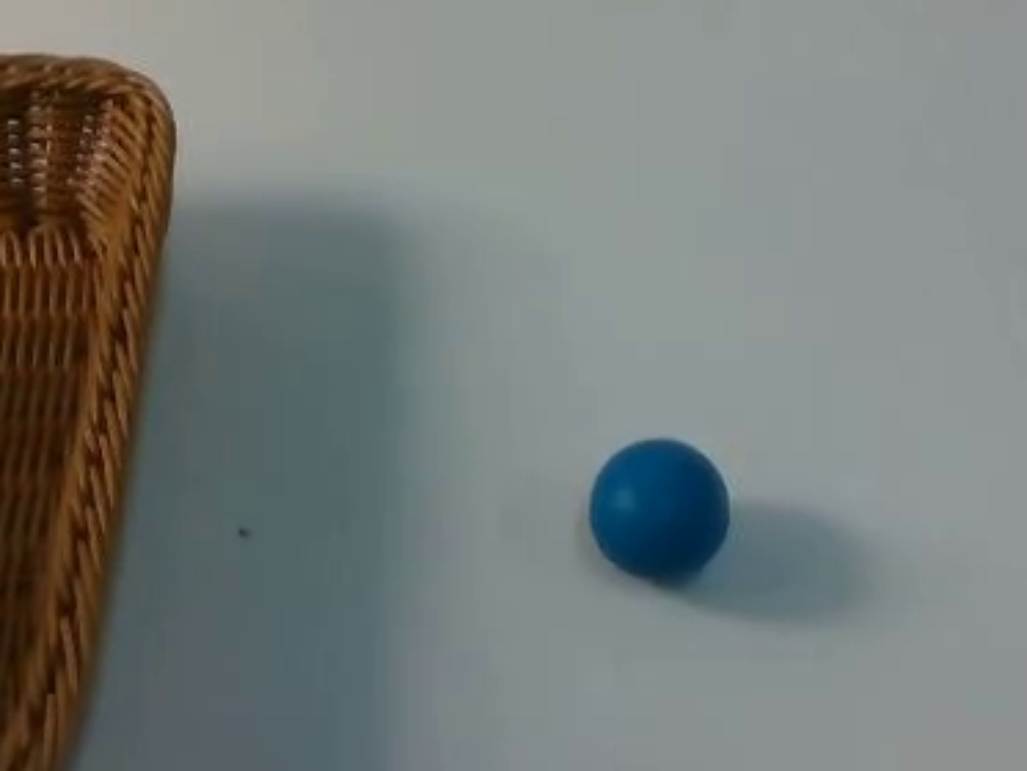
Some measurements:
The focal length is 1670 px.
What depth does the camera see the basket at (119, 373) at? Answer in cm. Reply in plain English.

It's about 50.3 centimeters away.

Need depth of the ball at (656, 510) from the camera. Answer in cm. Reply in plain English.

It's about 50.0 centimeters away.

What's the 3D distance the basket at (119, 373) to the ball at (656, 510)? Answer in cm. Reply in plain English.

The distance is about 16.6 centimeters.

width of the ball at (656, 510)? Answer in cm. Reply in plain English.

Around 4.3 centimeters across.

